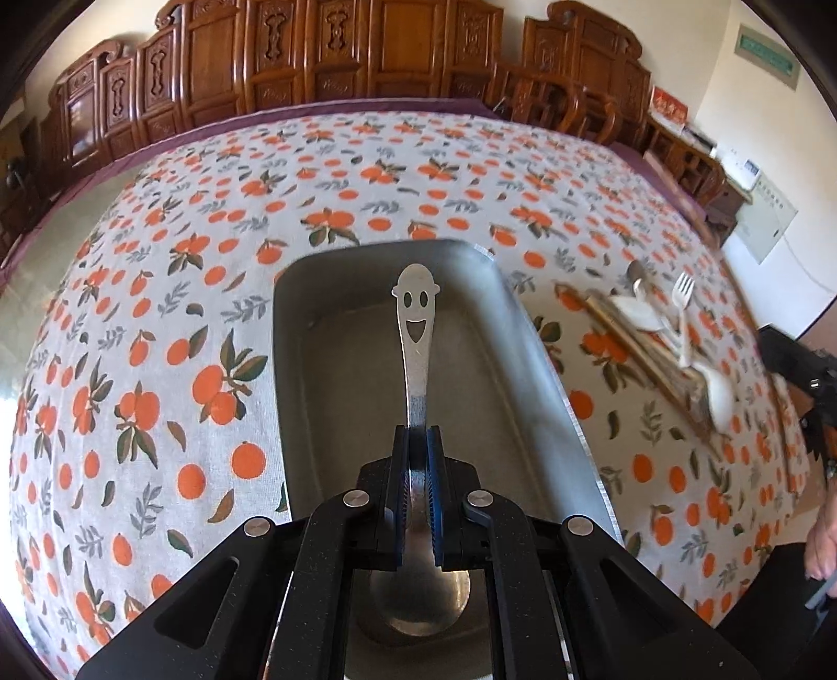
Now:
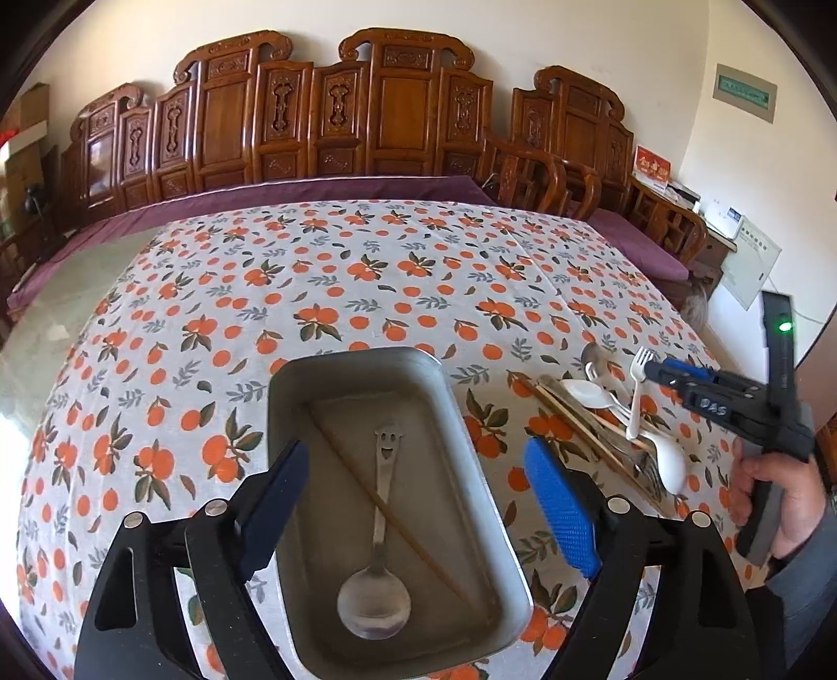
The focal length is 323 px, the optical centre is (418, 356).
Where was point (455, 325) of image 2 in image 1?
[490, 229]
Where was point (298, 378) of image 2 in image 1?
[310, 280]
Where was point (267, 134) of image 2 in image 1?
[259, 64]
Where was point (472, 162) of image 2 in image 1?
[481, 87]
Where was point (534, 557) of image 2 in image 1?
hidden
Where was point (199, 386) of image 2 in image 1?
[189, 310]
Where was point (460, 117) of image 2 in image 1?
[469, 42]
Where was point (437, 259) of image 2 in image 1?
[461, 165]
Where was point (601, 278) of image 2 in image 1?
[631, 202]
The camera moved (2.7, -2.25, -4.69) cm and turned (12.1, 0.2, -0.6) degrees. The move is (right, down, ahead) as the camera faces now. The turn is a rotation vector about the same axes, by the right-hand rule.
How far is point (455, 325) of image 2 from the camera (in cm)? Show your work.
In image 1: (490, 229)
Lens distortion: too large to triangulate
Estimated depth ~ 34.4 cm
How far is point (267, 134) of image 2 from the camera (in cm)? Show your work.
In image 1: (259, 64)
Lens distortion: too large to triangulate
Estimated depth ~ 89.8 cm
